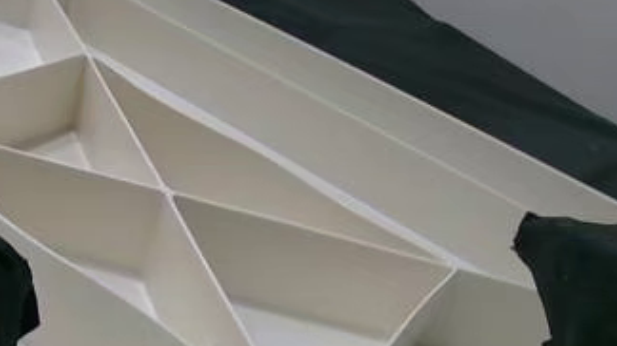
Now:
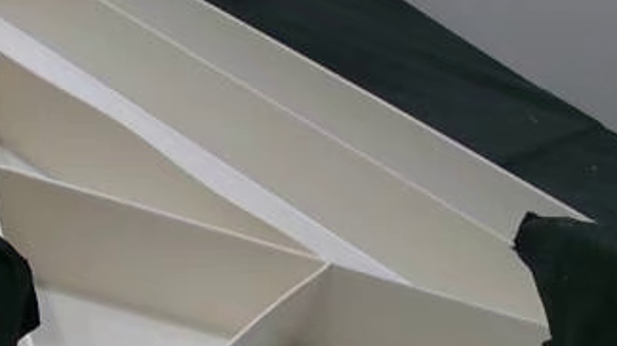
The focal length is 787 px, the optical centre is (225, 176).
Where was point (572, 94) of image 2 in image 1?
out of view
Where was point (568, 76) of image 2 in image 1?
out of view
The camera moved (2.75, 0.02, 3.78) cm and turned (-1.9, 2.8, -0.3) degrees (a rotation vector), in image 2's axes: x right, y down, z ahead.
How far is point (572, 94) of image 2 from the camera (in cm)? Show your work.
Match in image 1: out of view, so can't triangulate
Depth ≈ 61.8 cm
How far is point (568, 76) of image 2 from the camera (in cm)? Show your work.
Match in image 1: out of view, so can't triangulate
Depth ≈ 61.9 cm
